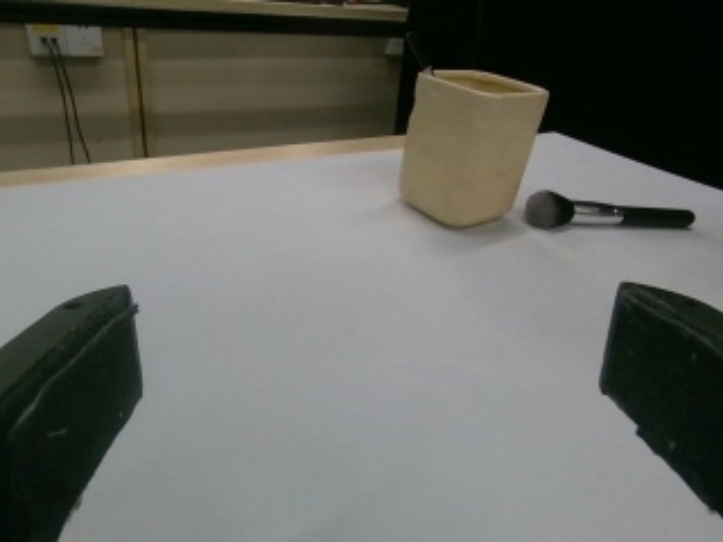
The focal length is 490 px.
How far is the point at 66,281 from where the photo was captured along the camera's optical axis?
27.7cm

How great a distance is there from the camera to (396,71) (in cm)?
187.7

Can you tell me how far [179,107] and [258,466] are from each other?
147.8 centimetres

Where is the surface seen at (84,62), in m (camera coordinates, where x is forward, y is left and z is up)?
(1.230, 0.729, 0.552)

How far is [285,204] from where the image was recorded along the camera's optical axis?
408mm

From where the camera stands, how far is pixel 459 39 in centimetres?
144.1

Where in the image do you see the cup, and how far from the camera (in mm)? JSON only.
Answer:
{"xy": [468, 143], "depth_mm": 365}

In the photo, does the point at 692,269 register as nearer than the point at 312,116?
Yes

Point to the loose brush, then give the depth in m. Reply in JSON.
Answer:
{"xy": [606, 211], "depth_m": 0.445}

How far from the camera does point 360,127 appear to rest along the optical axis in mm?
1910

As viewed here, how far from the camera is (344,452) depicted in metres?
0.206

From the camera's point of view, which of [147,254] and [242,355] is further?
[147,254]

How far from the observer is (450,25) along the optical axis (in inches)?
55.81

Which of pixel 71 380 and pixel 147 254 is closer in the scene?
pixel 71 380

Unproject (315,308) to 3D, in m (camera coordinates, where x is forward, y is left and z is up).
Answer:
(0.290, 0.028, -0.022)

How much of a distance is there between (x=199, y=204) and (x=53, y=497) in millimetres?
347

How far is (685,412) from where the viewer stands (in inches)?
3.07

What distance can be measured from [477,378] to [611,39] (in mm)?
1135

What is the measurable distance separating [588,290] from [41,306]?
347mm
